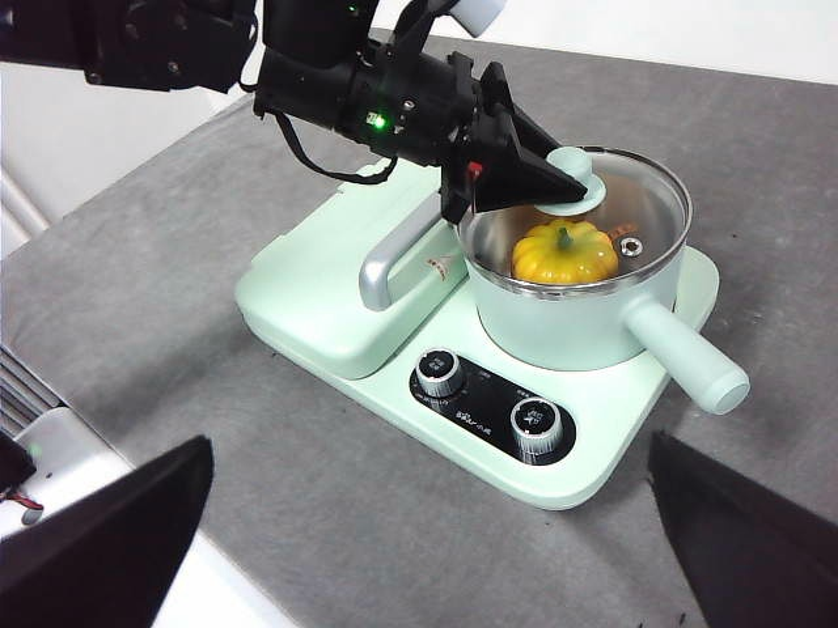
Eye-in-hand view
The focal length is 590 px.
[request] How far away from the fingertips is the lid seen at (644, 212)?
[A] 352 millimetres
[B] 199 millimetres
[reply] [A] 352 millimetres
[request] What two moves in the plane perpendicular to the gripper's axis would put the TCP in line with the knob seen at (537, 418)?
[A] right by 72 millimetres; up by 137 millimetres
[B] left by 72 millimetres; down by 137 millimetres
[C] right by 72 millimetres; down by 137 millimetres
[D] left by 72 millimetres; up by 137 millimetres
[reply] [C] right by 72 millimetres; down by 137 millimetres
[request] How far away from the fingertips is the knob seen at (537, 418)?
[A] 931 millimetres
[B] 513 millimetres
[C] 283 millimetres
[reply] [C] 283 millimetres
